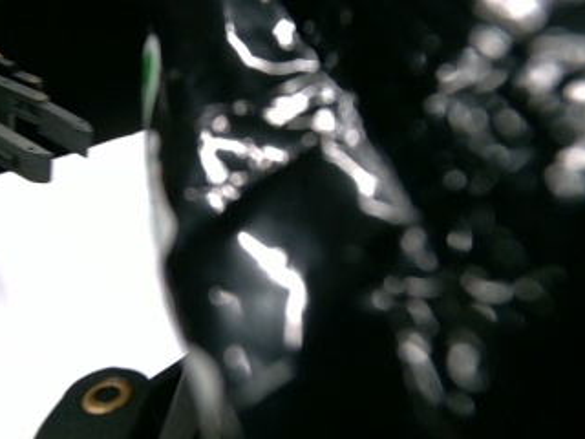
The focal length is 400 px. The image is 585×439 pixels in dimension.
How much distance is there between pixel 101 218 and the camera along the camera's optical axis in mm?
436

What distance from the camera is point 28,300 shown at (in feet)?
1.130

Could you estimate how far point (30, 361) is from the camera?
0.992 ft

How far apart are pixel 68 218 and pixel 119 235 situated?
7.1 centimetres

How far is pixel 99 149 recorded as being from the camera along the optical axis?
0.546 m

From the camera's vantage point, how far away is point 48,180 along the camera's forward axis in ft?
0.762

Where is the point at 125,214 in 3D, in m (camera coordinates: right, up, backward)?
(-0.193, 0.005, -0.442)

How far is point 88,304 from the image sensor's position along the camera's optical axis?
347mm

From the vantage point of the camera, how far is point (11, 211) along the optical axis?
0.434m

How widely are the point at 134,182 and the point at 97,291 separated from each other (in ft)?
0.582

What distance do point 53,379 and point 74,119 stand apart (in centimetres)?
19.9

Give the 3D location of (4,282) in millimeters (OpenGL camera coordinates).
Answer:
(-278, -61, -359)

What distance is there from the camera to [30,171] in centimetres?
22.4

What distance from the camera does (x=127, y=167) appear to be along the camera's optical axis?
0.516 meters

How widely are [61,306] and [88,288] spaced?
2.8 centimetres

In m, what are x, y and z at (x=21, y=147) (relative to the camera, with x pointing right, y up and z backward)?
(-0.158, 0.042, -0.217)

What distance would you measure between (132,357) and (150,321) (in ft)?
0.118
